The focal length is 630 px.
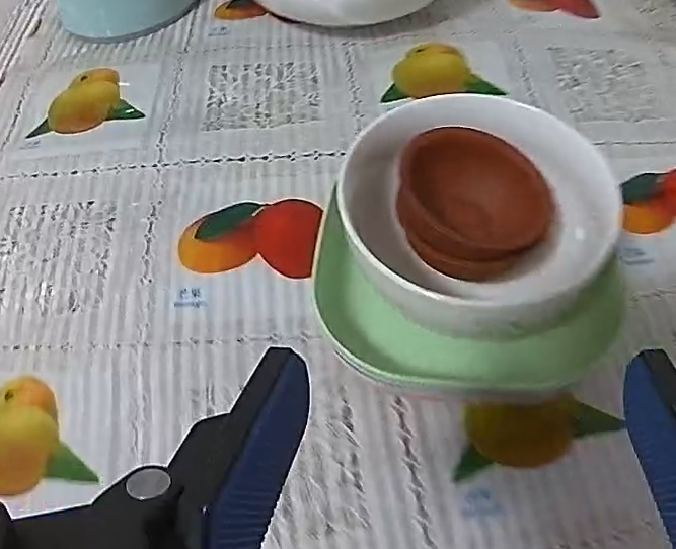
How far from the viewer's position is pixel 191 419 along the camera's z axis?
27.7cm

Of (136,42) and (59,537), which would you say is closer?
(59,537)

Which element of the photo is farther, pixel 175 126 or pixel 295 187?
pixel 175 126

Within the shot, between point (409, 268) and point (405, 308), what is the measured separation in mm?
20

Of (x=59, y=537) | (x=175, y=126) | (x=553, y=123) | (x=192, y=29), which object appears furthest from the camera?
(x=192, y=29)

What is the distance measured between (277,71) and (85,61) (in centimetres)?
15.6

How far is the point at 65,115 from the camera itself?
395 millimetres

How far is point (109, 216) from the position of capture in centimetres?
34.5

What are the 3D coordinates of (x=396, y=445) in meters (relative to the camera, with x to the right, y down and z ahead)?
(0.024, 0.076, 0.268)

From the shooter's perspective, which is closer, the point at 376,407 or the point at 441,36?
the point at 376,407

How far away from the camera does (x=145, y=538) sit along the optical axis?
2.91 inches

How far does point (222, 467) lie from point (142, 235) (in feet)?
0.888

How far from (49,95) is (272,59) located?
0.555ft

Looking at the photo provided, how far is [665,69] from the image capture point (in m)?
0.416

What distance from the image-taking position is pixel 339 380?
0.944ft

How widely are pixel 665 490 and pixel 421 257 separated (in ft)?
0.617

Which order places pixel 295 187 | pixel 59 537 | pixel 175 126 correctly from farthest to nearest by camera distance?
pixel 175 126 → pixel 295 187 → pixel 59 537

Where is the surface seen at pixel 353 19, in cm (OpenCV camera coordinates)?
(0.6, -17.7, 41.2)

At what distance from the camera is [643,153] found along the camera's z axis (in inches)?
14.53

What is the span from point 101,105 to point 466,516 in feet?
1.117

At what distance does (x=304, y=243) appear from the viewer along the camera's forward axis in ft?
1.089

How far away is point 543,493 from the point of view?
9.83 inches

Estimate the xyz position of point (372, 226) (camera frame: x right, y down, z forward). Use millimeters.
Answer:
(14, -20, 262)
